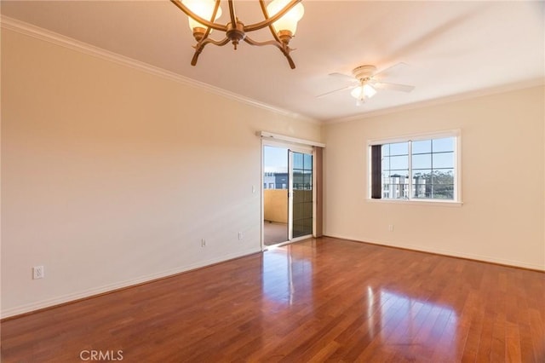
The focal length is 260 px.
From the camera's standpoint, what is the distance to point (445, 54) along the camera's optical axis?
117 inches

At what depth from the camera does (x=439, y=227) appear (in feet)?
15.1

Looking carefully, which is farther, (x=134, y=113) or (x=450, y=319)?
(x=134, y=113)

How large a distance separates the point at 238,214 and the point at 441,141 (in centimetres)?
386

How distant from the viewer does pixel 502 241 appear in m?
4.03

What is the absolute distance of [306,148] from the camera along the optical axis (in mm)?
5848

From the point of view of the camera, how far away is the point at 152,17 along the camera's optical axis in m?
2.36

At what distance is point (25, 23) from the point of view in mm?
2449

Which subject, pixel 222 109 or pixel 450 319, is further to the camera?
pixel 222 109

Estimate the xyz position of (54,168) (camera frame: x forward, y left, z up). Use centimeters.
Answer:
(266, 223, 13)

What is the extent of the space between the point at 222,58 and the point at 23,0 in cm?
175

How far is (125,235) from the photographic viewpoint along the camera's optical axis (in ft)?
10.3

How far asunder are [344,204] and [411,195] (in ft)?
4.55

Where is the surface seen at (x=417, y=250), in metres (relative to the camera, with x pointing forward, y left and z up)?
(4.82, -2.70, -1.27)

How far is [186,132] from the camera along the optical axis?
3.76m

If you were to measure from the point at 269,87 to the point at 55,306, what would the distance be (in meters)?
3.73

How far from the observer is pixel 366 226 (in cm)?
553

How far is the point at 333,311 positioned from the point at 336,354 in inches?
24.8

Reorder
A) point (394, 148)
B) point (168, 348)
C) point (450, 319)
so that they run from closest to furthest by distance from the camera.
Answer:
point (168, 348), point (450, 319), point (394, 148)

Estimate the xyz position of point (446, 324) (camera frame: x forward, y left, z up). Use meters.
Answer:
(2.34, -1.57, -1.28)

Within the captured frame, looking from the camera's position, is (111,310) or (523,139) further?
(523,139)

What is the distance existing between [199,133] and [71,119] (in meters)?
1.56

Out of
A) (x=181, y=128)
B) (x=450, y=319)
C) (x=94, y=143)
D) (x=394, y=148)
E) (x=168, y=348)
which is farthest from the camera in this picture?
(x=394, y=148)
